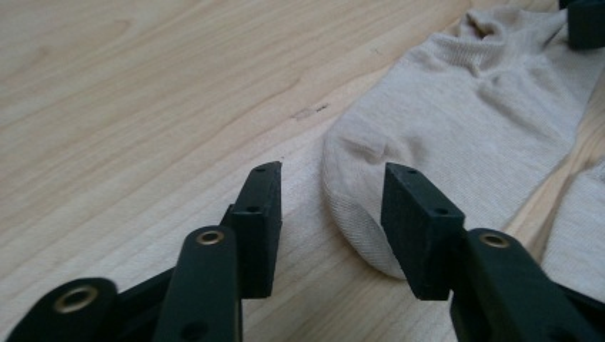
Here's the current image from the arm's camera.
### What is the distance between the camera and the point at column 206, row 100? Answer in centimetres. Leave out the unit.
14.5

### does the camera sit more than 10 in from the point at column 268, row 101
no

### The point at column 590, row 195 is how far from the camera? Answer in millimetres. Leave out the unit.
127

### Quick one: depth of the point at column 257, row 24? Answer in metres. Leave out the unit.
0.175

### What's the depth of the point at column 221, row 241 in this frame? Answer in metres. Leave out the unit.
0.068

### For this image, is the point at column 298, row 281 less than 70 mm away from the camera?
no

